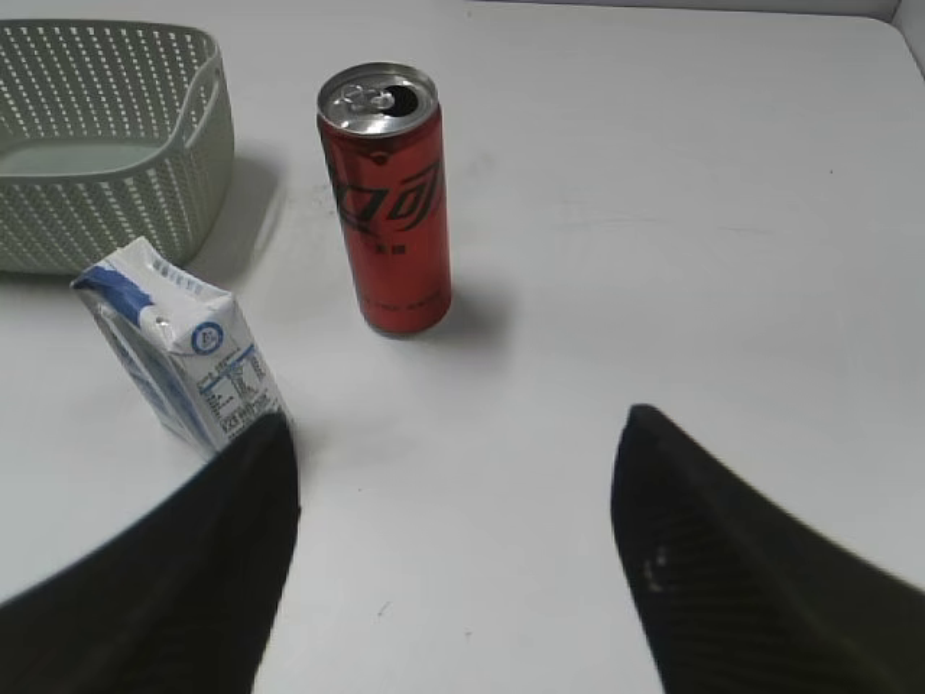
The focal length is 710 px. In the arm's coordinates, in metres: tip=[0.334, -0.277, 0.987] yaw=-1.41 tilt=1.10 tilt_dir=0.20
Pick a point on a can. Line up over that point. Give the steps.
Can: pixel (380, 123)
Spot straight below the gripper: below the picture
Gap right in the picture ≈ -0.033 m
Gap up in the picture ≈ 0.191 m
Picture right, in the arm's axes = (cos(yaw), sin(yaw)) = (cos(-1.41), sin(-1.41)) = (0.160, -0.987)
Picture up, in the arm's axes = (-sin(yaw), cos(yaw)) = (0.987, 0.160)
Move = gap right × picture right + gap up × picture up = -0.033 × (0.160, -0.987) + 0.191 × (0.987, 0.160) = (0.183, 0.063) m
New position = tip + move = (0.334, -0.277) + (0.183, 0.063) = (0.517, -0.214) m
Distance to move = √(0.183² + 0.063²) = 0.194 m
Lined up before moving (within 0.02 m)? 0.194 ≥ 0.02, so no
